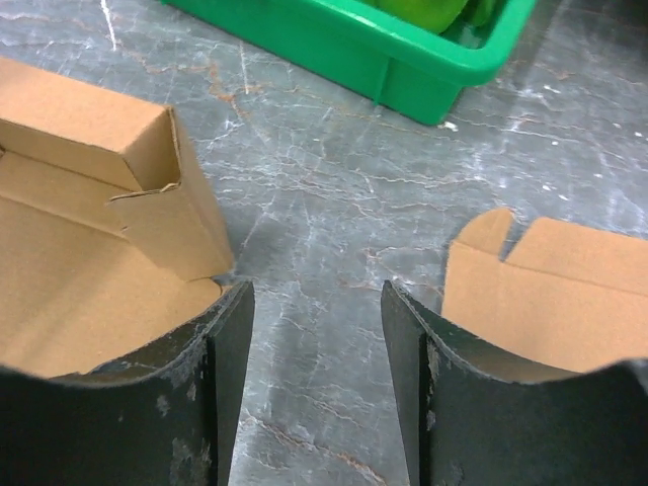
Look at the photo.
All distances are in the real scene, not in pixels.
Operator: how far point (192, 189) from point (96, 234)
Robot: Around 9.3 cm
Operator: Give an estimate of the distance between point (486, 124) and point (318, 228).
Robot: Around 12.3 cm
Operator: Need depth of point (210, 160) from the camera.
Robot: Around 21.8 cm
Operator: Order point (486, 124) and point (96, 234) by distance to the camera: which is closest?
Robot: Point (96, 234)
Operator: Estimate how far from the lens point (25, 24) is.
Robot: Around 24.6 cm
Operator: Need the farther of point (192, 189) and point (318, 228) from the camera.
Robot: Point (318, 228)
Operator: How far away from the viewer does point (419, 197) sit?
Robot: Around 21.6 cm
